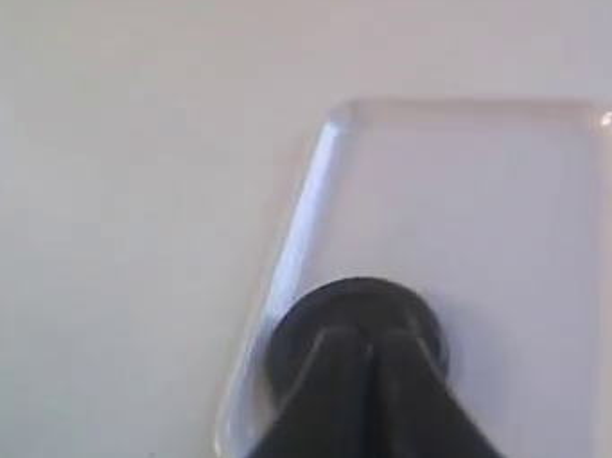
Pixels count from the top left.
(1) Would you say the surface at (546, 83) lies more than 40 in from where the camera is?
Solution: no
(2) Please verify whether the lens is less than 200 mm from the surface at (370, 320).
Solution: no
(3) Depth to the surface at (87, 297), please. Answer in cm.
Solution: 50.8 cm
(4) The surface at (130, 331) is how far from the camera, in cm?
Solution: 48.6 cm
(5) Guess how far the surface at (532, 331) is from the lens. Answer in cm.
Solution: 43.6 cm
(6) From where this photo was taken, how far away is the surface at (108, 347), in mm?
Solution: 482 mm
